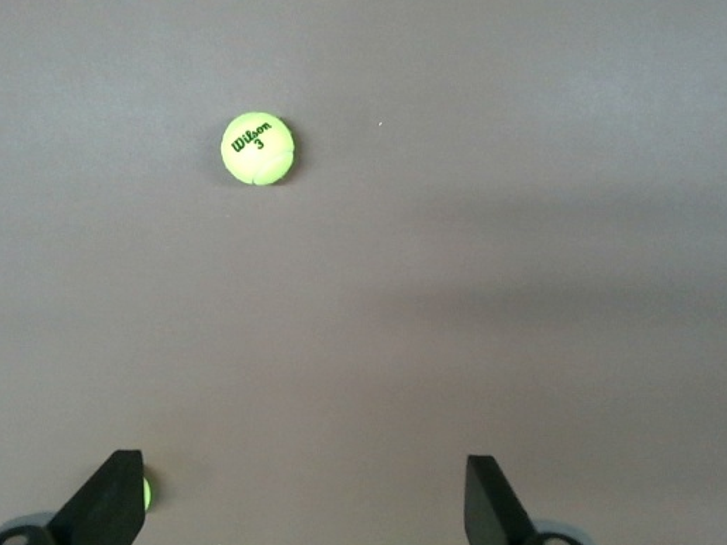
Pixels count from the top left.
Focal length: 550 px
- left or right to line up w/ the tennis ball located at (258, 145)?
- For the tennis ball located at (258, 145), it's left.
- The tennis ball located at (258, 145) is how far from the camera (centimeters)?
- That's 49.6 centimeters.
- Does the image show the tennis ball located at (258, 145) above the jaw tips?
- Yes.
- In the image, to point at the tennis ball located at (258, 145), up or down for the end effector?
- I'd say up.
